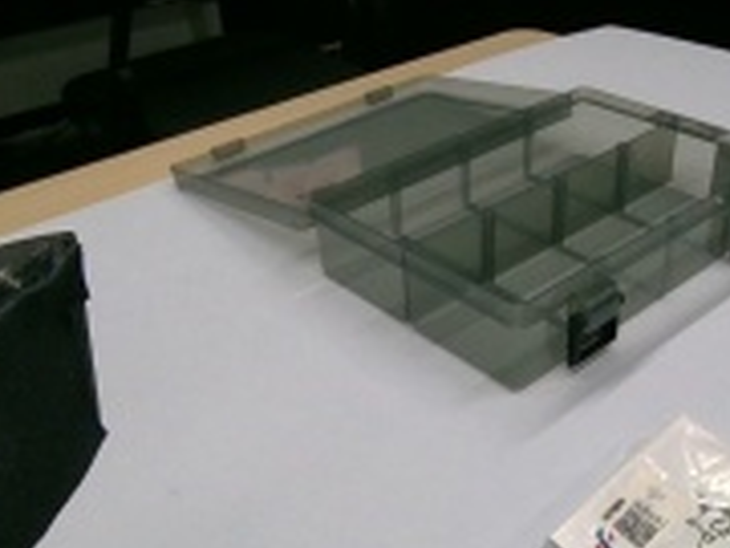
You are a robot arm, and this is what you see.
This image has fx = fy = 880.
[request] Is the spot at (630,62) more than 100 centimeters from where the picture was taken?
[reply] No.
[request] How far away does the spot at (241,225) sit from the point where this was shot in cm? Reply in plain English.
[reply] Roughly 46.9 centimeters.
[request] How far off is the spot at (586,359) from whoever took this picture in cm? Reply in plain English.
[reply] Maybe 34.3 centimeters.
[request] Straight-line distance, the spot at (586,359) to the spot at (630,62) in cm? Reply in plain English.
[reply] The distance is about 39.0 centimeters.
